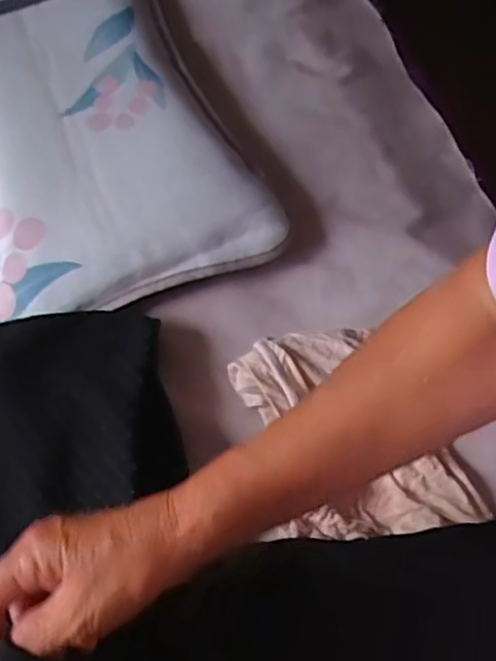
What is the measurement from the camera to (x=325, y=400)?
1.038 feet

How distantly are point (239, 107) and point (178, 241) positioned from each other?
0.187 m

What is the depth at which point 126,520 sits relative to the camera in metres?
0.313

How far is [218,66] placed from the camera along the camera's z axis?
26.08 inches

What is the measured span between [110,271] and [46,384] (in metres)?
0.107

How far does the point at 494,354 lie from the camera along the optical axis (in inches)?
12.12

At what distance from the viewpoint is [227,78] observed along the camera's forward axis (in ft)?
2.151

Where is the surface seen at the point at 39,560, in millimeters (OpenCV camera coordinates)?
(-100, 111, 308)

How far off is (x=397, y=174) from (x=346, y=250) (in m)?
0.109

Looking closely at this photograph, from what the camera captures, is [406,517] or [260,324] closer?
[406,517]

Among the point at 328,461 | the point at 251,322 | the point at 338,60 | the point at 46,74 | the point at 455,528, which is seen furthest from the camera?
the point at 338,60

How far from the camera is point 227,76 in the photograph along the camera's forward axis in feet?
2.156

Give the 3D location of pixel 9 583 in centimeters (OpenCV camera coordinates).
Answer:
(-11.4, 12.2, 30.7)

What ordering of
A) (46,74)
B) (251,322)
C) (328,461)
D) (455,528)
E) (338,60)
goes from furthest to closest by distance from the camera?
1. (338,60)
2. (46,74)
3. (251,322)
4. (455,528)
5. (328,461)

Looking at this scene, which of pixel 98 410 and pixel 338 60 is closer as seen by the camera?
pixel 98 410

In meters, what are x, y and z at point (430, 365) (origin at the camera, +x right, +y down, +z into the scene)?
(0.085, 0.016, 0.309)

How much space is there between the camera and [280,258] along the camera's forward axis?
0.555 meters

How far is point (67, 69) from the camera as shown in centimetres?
60.1

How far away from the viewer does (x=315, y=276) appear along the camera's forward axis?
0.562 meters

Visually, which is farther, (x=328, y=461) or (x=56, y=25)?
(x=56, y=25)

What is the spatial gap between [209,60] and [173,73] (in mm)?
71

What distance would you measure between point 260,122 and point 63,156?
0.196m

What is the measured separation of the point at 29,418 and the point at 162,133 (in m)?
0.270
